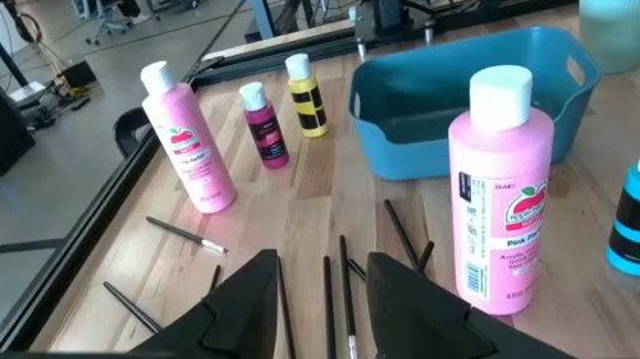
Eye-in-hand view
- In the camera's view, which way would the upright pink bottle seen at x=499, y=192 need to slide to line up with the clustered paintbrushes: right or left?
A: left
B: right
- A
- To swap the clustered paintbrushes and the upright pink bottle seen at x=499, y=192, which way should someone at the camera slide the clustered paintbrushes, right or left?
A: left
B: right
- B
- Assuming they are the same real size, which would fill less of this camera's frame, the upright pink bottle seen at x=499, y=192 or the clustered paintbrushes?
A: the upright pink bottle
B: the clustered paintbrushes
- B
- Suppose one were moved onto the camera's line of sight to the other, both keeping their distances. Which of the upright pink bottle seen at x=499, y=192 or the clustered paintbrushes would do the blocking?
A: the upright pink bottle
B: the clustered paintbrushes
- A
